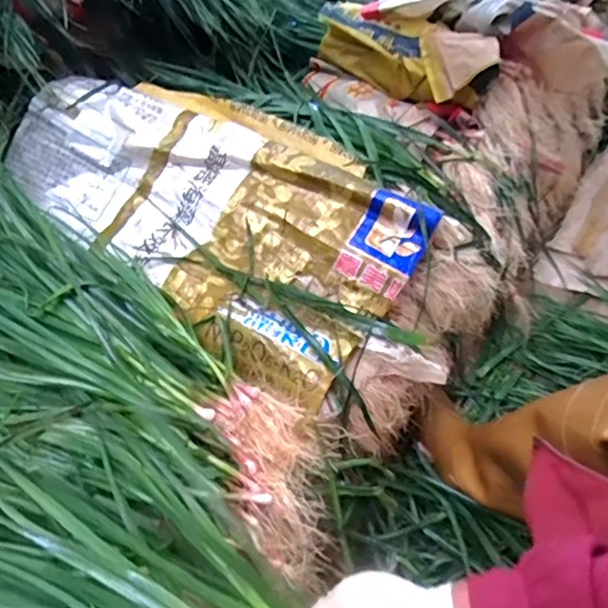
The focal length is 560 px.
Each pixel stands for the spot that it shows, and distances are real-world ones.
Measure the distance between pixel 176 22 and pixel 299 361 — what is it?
24.06 inches

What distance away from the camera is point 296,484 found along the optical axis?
24.68 inches

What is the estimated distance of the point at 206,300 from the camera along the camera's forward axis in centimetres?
72.1

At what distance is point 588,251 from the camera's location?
1.185 m

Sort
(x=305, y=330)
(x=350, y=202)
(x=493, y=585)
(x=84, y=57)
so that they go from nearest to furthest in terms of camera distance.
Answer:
(x=493, y=585)
(x=305, y=330)
(x=350, y=202)
(x=84, y=57)

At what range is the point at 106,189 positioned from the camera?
2.737 ft

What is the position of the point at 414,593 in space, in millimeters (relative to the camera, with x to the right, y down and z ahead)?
(86, 225, 437)

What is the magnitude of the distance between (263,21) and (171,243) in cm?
56.3

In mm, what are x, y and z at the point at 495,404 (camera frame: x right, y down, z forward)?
(317, 165, 921)

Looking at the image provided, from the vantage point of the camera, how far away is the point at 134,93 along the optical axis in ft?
2.777

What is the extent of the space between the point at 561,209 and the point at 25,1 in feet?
3.688

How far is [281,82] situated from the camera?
1.046 meters

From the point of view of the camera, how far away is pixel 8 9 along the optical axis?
724 millimetres

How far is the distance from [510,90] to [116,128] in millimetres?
677

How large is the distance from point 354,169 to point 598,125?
79.5 cm

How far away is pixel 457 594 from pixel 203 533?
0.928ft

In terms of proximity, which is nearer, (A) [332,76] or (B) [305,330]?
(B) [305,330]

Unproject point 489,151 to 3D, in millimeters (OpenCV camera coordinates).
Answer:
(317, -261, 946)

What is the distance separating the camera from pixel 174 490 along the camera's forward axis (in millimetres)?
599

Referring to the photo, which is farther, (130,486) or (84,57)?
(84,57)

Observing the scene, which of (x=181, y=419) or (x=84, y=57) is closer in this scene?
(x=181, y=419)

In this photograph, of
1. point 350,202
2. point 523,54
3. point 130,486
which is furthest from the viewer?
point 523,54

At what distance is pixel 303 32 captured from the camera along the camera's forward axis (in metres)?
1.067
